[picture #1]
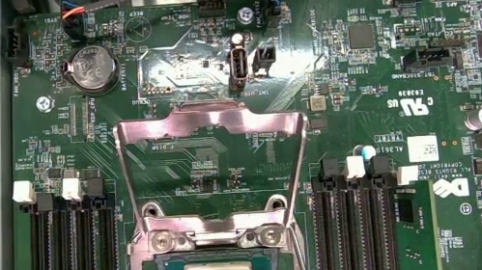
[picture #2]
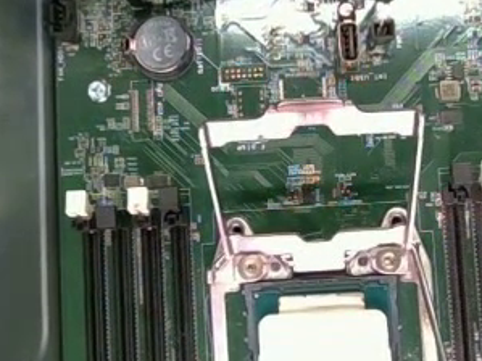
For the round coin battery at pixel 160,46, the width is 2.3 cm.
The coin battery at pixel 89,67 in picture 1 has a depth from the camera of 17.0 cm.
